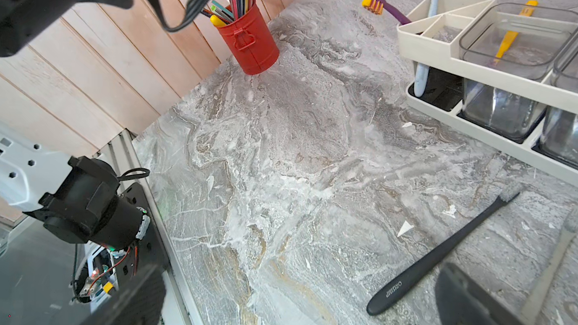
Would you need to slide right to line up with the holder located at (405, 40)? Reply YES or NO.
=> YES
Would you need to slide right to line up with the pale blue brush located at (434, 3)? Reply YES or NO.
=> YES
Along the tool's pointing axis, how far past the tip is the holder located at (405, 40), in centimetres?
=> 26.5 centimetres
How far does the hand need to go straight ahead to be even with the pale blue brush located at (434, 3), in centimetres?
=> 28.2 centimetres
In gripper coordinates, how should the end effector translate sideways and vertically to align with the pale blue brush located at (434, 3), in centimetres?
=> 14.9 centimetres to the right; 5.7 centimetres up
